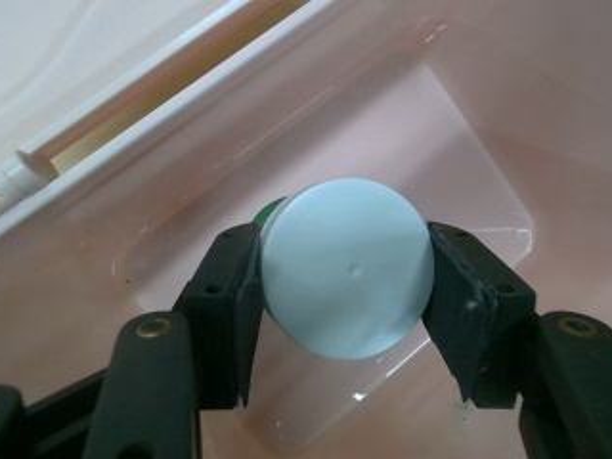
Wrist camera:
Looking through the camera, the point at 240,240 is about 0.094 m away.
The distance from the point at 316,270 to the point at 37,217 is 0.062 m.
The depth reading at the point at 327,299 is 0.091 m.
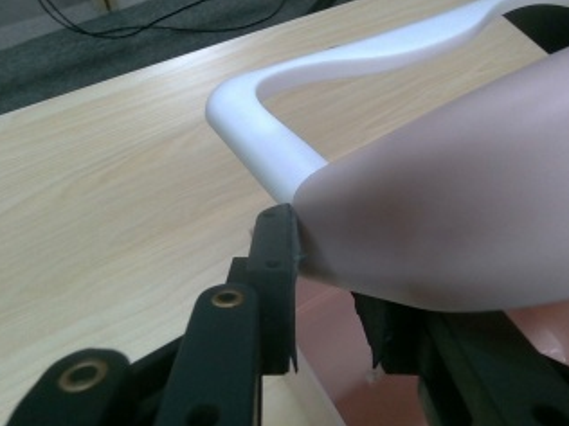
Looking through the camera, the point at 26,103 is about 1.139 m away.
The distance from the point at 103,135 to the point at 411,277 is 0.364 m.
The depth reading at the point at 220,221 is 0.340 m.
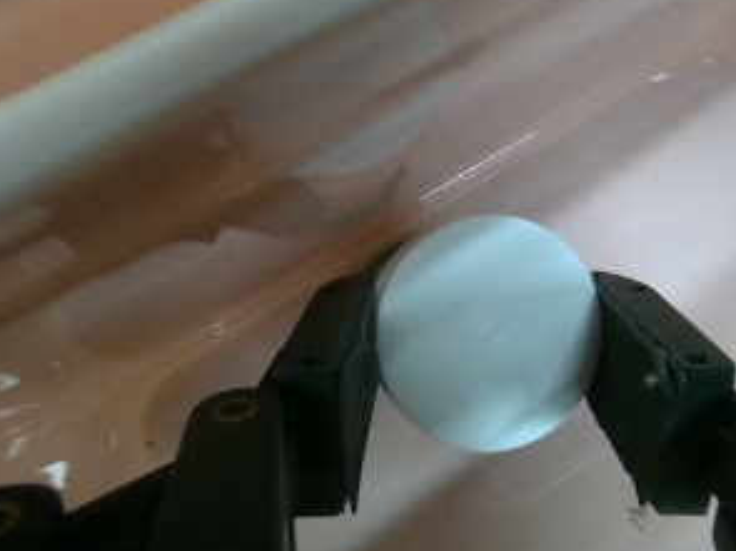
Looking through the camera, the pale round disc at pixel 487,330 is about 0.089 m away.
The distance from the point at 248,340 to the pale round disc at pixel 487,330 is 0.074 m.
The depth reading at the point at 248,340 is 0.143 m.
